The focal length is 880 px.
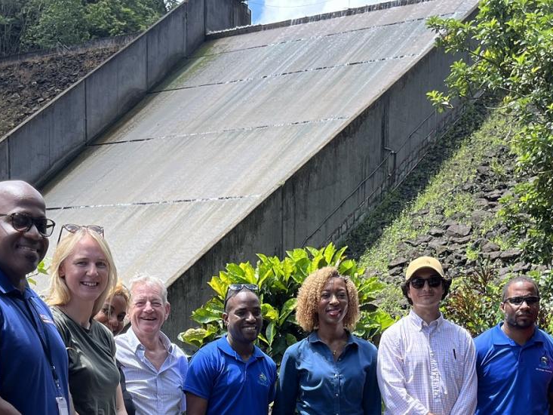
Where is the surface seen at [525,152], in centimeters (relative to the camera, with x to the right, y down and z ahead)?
(231, -51, 810)

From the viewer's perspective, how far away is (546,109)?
8014mm

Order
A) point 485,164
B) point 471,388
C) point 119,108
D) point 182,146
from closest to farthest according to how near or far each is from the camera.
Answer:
point 471,388
point 485,164
point 182,146
point 119,108

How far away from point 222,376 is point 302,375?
490 millimetres

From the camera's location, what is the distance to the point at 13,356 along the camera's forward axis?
310cm

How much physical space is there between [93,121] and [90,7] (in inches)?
599

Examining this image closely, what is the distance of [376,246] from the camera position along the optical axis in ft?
43.9

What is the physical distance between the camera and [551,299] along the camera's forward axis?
25.2 ft

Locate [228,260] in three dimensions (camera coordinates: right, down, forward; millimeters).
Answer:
(-646, 724, 12006)

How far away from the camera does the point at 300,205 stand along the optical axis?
13448 millimetres

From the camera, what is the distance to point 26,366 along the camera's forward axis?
3134 mm

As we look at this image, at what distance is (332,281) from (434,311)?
0.68 metres

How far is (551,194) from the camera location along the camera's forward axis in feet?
26.0

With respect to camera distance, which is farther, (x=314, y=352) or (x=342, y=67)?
(x=342, y=67)

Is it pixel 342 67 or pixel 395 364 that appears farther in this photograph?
pixel 342 67

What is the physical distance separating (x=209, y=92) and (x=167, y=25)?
11.1 ft

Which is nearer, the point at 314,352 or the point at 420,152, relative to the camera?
the point at 314,352

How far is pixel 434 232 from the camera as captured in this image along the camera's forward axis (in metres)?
12.8

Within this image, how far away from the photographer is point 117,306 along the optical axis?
5.51 metres

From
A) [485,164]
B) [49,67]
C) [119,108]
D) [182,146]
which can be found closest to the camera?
[485,164]

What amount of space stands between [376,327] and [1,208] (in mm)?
4424

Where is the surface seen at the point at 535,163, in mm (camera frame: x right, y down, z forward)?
(2337, -399, 7893)

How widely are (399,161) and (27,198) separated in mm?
12295
